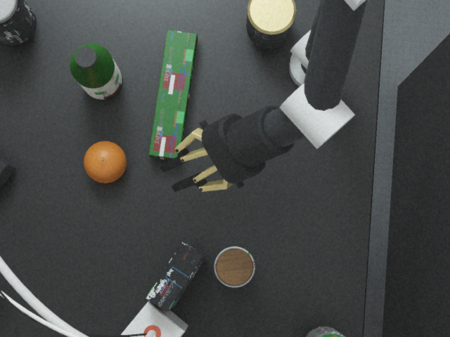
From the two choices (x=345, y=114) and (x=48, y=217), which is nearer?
(x=345, y=114)

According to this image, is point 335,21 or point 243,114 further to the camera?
point 243,114

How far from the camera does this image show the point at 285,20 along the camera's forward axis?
148.5 centimetres

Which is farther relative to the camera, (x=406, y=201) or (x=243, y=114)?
(x=406, y=201)

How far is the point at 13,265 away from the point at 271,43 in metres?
0.538

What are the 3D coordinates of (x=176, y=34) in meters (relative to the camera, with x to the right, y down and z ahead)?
(-0.077, -0.212, 1.556)

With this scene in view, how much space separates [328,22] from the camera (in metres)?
1.049

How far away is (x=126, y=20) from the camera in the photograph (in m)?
1.598

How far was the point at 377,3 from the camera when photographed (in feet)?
5.245

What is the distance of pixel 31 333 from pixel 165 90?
43.7cm

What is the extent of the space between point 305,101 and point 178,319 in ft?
1.709

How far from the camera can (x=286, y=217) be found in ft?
5.144

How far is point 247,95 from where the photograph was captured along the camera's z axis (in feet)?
5.204

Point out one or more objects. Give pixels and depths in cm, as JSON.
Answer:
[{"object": "box", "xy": [176, 276], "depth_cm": 138.4}, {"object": "jar", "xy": [234, 267], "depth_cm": 143.9}]

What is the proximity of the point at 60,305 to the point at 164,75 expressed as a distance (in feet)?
1.309

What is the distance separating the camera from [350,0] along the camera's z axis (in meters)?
1.012

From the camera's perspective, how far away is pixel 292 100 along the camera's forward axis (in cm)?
112.8

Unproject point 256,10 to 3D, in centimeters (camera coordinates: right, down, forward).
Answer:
(4.8, -23.9, 148.7)
